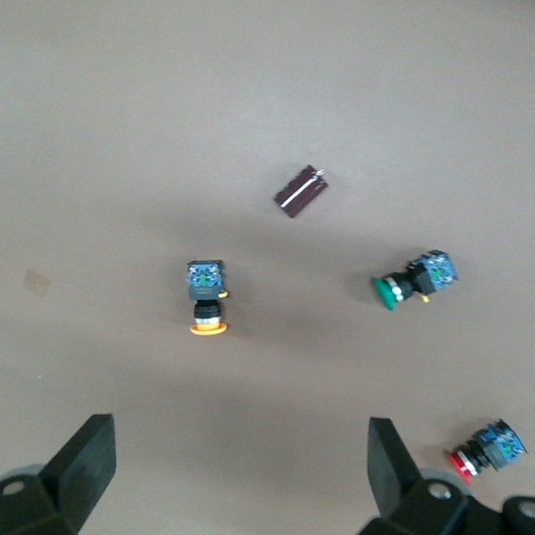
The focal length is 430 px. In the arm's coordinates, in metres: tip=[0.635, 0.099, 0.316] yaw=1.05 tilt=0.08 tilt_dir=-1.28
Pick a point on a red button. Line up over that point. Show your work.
Red button: at (485, 449)
Where the gripper would land: (276, 273)
Offset right in the picture: about 0.233 m
Offset up in the picture: about -0.199 m
Picture right, in the arm's axes = (cos(yaw), sin(yaw)) = (cos(1.05), sin(1.05)) = (0.498, 0.867)
Picture up, in the arm's axes = (-sin(yaw), cos(yaw)) = (-0.867, 0.498)
Move = offset right * picture right + offset up * picture up = 0.233 * (0.498, 0.867) + (-0.199) * (-0.867, 0.498) = (0.289, 0.103) m
Target = tip + move = (0.635, 0.099) + (0.289, 0.103) = (0.924, 0.202) m
Length of the move = sqrt(0.289^2 + 0.103^2) = 0.307 m
Lined up before the move (within 0.02 m)? 0.307 >= 0.02, so no
